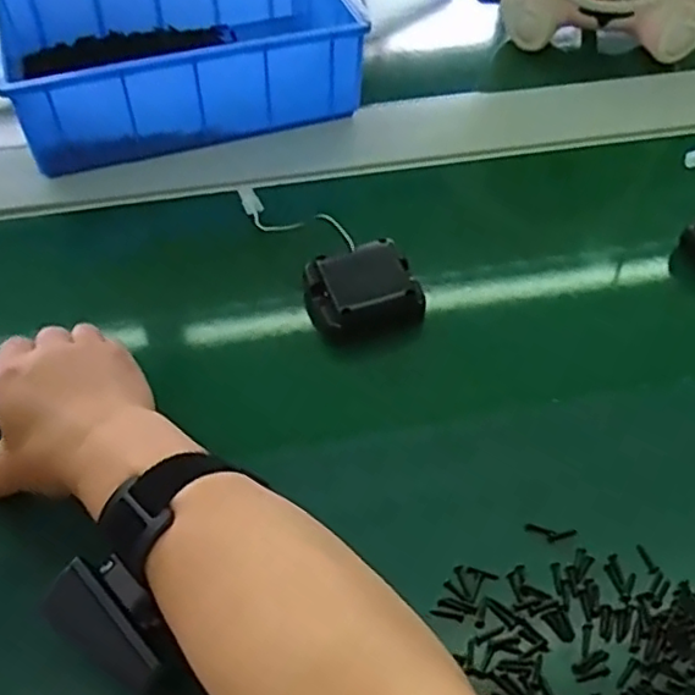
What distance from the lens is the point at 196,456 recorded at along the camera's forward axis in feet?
1.138

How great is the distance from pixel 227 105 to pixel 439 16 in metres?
2.147

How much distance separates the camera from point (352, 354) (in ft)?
1.648

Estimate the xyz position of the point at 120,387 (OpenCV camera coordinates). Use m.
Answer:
(-0.123, 0.022, 0.398)

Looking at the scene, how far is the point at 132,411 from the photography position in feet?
1.250

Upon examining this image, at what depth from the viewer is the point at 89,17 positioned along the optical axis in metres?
0.682

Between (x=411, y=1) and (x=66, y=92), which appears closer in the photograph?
(x=66, y=92)

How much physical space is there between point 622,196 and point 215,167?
1.611 ft

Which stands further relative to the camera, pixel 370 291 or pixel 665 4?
pixel 665 4

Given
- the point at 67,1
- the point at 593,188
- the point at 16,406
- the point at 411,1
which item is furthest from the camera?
the point at 411,1

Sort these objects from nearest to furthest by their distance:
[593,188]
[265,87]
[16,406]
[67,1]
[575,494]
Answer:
[16,406], [575,494], [265,87], [67,1], [593,188]

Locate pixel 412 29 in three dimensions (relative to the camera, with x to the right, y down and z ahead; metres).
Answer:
(0.220, -1.080, 2.521)

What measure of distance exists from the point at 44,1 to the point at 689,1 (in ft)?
1.897

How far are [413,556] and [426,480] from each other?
5.2 centimetres

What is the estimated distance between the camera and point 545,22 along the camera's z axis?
2.303 ft

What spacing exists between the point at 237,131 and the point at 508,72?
287 mm

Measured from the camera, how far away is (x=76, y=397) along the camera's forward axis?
38.2cm

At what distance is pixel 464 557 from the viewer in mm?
399

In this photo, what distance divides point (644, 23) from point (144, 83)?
46.5 centimetres

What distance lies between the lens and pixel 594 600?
1.259ft

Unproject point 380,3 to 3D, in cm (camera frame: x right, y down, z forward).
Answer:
(10.7, -112.4, 241.7)

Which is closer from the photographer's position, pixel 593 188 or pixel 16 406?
pixel 16 406

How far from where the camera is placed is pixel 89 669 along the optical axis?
1.338 ft
